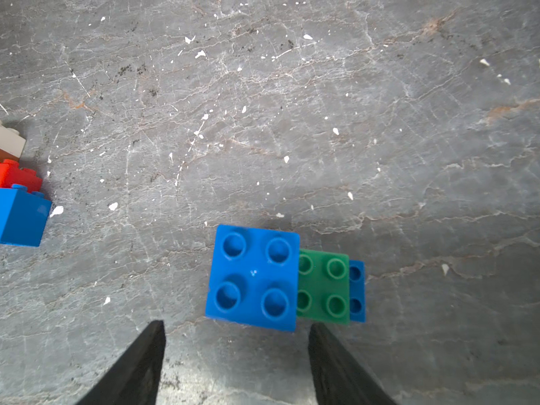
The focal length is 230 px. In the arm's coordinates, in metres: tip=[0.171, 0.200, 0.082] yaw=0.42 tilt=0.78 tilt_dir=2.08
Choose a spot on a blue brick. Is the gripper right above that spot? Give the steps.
Blue brick: at (253, 277)
Going straight down, the gripper lands at: (250, 310)
Offset right in the picture ≈ 0.006 m
Offset up in the picture ≈ 0.020 m
Picture right, in the arm's axes = (cos(yaw), sin(yaw)) = (cos(0.42), sin(0.42)) = (0.913, 0.408)
Picture up, in the arm's axes = (-sin(yaw), cos(yaw)) = (-0.408, 0.913)
Move = offset right · picture right + offset up · picture up = 0.006 · (0.913, 0.408) + 0.020 · (-0.408, 0.913) = (-0.003, 0.021) m
Target = tip + move = (0.171, 0.200) + (-0.003, 0.021) = (0.168, 0.221) m
Length of the move = √((-0.003)² + 0.021²) = 0.021 m
Lined up (within 0.02 m)? 0.021 ≥ 0.02, so no
